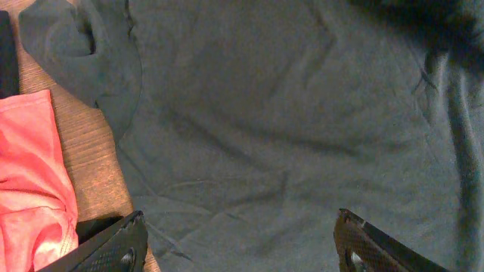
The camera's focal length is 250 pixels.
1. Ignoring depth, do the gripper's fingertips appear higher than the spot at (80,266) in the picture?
Yes.
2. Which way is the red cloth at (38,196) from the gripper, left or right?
Left.
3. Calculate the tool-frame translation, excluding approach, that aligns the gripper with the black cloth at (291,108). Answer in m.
Right by 0.056 meters, down by 0.023 meters.
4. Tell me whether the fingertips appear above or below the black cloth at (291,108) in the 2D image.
Below.
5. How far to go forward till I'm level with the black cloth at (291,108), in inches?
7.8 inches.
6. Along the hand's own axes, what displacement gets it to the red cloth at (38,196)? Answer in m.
Left by 0.209 meters, down by 0.093 meters, forward by 0.125 meters.
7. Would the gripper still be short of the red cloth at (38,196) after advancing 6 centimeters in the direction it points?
Yes.
